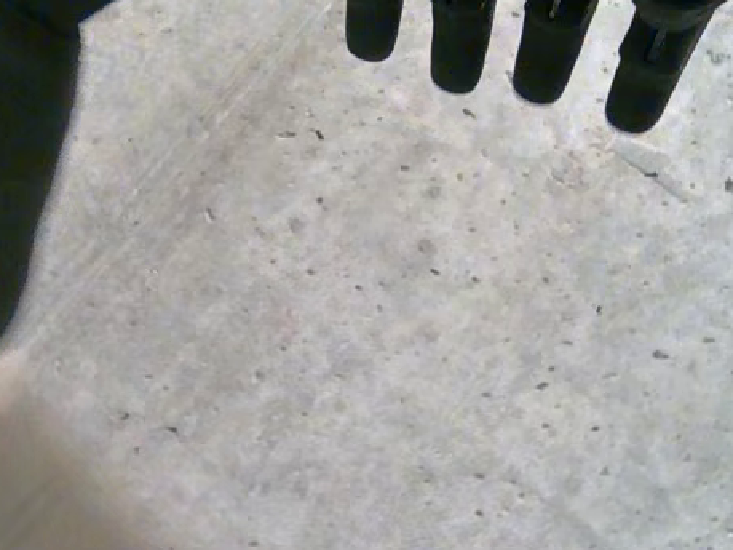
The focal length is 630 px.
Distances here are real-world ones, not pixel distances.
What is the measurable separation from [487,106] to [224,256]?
251 millimetres

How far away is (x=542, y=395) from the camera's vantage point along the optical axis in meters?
0.486

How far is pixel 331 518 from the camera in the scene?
0.463 meters

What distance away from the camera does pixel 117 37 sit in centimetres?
54.1

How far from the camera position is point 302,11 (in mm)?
550

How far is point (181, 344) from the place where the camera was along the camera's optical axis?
0.488 metres

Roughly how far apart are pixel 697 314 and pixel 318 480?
323 mm

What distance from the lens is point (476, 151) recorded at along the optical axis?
1.728 feet

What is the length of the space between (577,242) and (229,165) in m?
0.289

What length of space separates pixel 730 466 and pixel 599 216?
0.707ft

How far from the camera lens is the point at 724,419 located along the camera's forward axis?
0.485 m

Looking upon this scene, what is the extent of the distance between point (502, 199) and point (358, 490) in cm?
25.7

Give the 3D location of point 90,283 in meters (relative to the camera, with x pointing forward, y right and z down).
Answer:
(0.496, -0.222, 0.007)

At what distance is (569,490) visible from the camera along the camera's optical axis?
0.472 meters

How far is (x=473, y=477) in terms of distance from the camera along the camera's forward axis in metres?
0.472

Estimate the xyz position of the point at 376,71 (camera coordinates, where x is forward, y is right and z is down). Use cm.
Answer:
(53.9, 0.8, -17.1)

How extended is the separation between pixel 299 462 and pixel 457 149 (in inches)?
11.07

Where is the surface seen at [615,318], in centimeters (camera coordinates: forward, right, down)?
(49.9, 19.5, 3.5)
